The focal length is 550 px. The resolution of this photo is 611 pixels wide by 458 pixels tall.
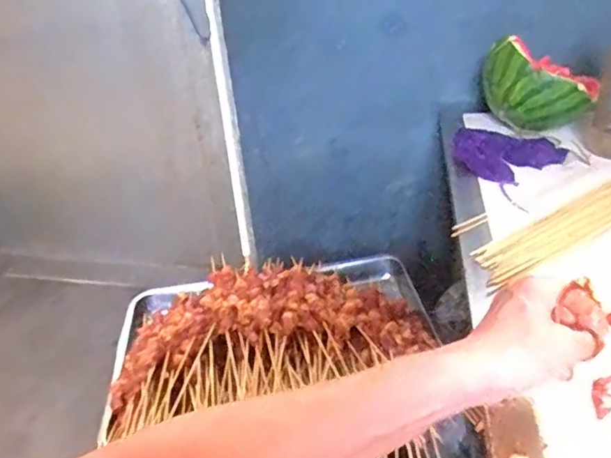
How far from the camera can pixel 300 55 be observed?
1.093 m

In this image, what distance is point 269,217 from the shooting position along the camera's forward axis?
3.985 ft

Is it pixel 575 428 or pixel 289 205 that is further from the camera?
pixel 289 205

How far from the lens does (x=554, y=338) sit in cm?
37.3

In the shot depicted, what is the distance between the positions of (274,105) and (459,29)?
38.6 centimetres

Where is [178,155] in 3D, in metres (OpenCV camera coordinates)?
(-0.301, -0.174, 1.310)

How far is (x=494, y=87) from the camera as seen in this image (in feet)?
2.790

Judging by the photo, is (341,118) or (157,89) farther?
(157,89)

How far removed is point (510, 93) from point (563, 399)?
0.529 m

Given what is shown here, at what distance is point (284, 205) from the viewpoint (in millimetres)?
1197

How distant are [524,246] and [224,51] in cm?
74.0

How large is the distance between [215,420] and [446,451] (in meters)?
0.741

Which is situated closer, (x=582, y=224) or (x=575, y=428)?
(x=575, y=428)

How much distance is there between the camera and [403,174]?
1.140 metres

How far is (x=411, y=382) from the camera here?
0.343 m

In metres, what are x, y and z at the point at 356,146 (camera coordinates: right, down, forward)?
(0.105, -0.172, 1.144)

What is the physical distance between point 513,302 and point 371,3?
2.601 feet

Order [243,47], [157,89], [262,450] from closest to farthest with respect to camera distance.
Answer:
[262,450] < [243,47] < [157,89]

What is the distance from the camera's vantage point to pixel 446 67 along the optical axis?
106.1cm

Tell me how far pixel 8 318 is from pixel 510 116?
1226mm

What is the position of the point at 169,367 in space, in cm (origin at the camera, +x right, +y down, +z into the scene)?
(-17.2, 17.5, 69.7)

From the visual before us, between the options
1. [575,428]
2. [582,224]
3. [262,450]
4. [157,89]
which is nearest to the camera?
[262,450]

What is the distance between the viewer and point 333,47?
107.9cm
